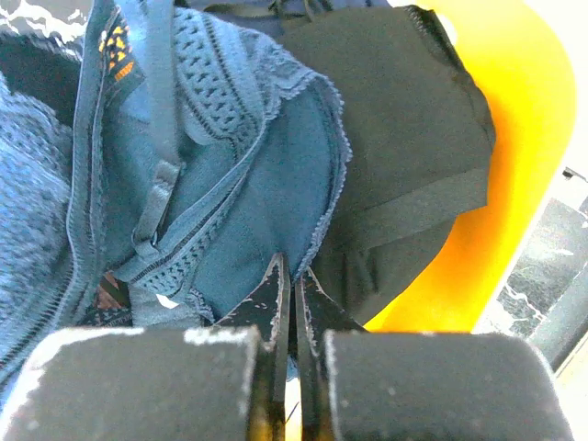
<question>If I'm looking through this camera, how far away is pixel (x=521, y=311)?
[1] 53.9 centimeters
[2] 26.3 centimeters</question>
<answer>[2]</answer>
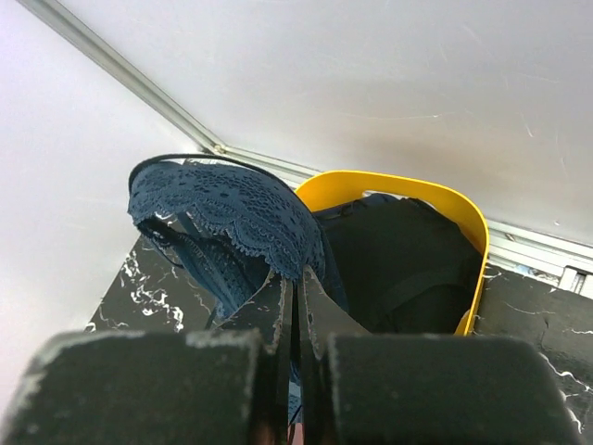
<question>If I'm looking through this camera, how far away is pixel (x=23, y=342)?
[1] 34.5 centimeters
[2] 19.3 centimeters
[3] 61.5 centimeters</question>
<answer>[3]</answer>
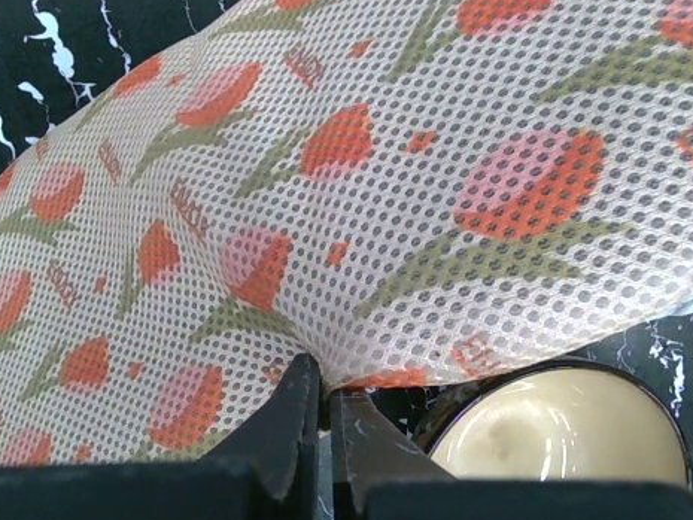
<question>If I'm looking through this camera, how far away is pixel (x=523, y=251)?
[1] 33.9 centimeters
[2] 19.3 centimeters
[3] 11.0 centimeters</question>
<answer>[3]</answer>
